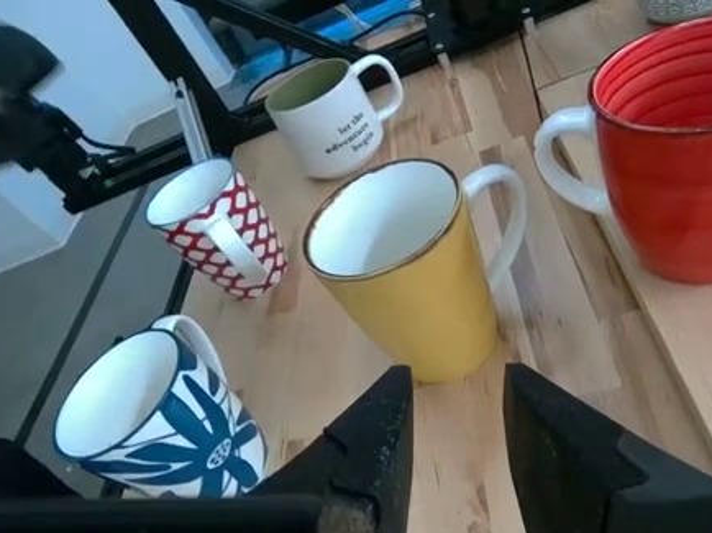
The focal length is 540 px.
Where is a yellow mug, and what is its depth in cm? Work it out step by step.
Pixel: (409, 199)
Edges: (385, 347), (433, 161)
Apparent size = sqrt((433 - 385)^2 + (347 - 161)^2) = 192 px
Real size: about 11.1 cm
Depth = focal length * real size / apparent size = 540 * 11.1 / 192 = 31.2 cm
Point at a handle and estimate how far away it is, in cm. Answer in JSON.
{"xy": [573, 120], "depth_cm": 25.2}
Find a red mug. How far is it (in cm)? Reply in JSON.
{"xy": [680, 140], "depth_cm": 20.2}
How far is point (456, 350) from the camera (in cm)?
32.4
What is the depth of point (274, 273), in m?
0.479
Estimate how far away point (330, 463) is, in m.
0.065
